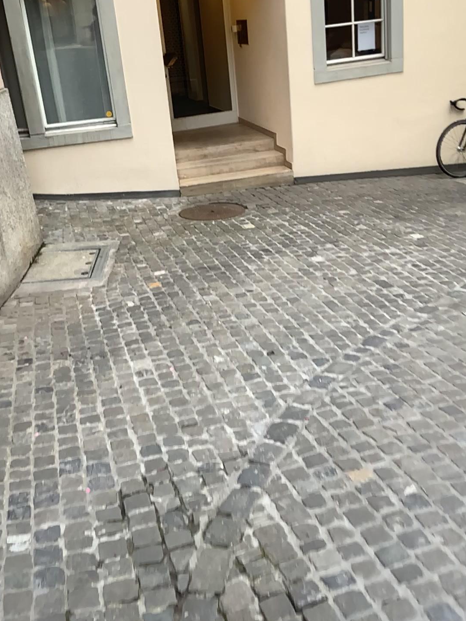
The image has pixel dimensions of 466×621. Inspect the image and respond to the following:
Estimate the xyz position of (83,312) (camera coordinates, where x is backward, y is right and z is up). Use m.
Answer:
(-4.53, -0.98, -0.01)

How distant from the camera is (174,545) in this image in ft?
7.84

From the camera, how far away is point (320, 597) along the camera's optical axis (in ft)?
6.86

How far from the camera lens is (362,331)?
159 inches

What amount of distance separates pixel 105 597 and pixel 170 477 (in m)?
0.64

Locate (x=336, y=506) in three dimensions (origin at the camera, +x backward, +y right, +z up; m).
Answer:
(-2.50, 0.36, -0.69)

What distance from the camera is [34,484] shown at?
276 cm

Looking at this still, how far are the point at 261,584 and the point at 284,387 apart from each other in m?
1.34

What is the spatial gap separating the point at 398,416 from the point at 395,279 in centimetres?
195

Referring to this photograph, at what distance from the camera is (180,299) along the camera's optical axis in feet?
15.1

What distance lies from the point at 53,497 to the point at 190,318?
180 centimetres

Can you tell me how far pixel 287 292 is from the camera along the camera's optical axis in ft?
15.3

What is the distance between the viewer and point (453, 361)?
360cm

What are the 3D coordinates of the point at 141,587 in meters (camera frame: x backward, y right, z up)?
(-2.22, -0.29, -0.87)

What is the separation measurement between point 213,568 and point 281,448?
28.8 inches

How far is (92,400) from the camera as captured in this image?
3.39m

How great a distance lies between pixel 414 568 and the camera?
2163 millimetres
